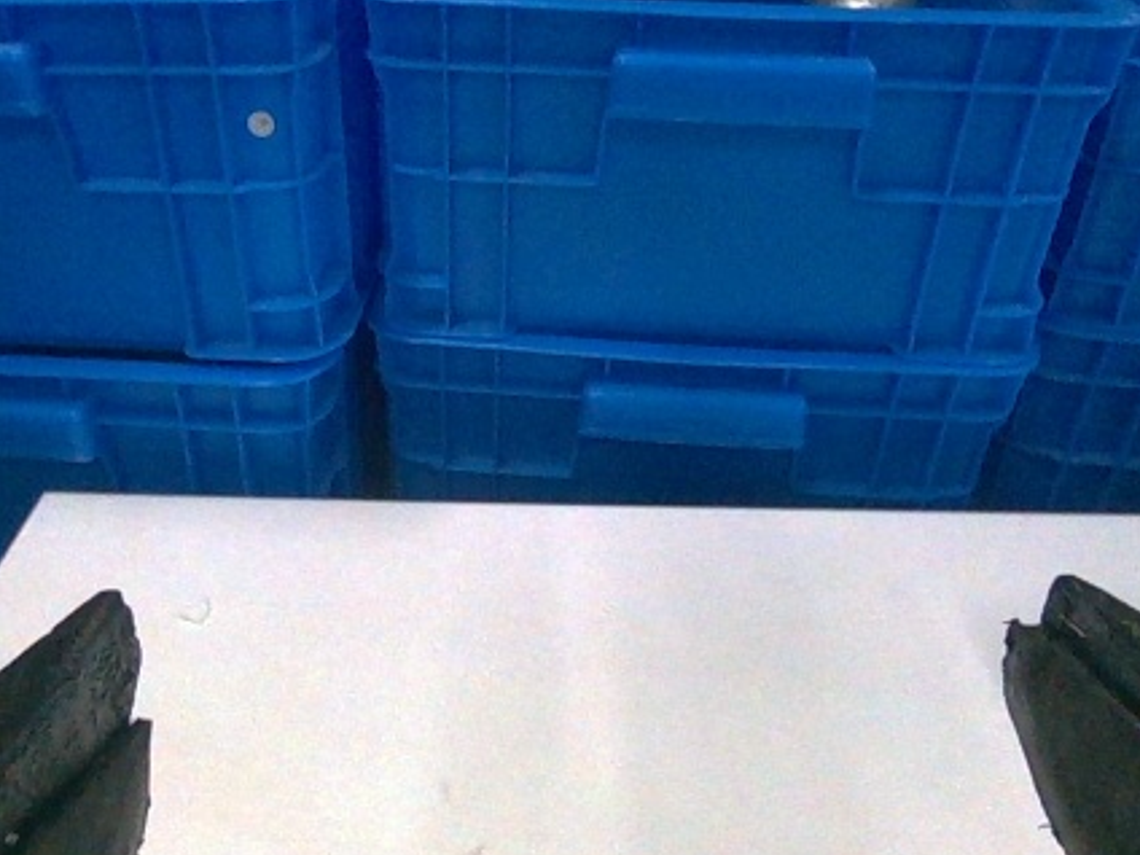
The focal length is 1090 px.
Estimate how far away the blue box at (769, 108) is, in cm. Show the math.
Physical size ~ 29.3 cm
Edges: (381, 94), (1091, 120)
Size in pixels = sqrt((1091 - 381)**2 + (120 - 94)**2) = 710 px
Distance = focal length * physical size / size in pixels = 1090 * 29.3 / 710 = 45.0 cm
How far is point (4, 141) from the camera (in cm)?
43.5
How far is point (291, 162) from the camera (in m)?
0.438
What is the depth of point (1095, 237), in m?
0.510
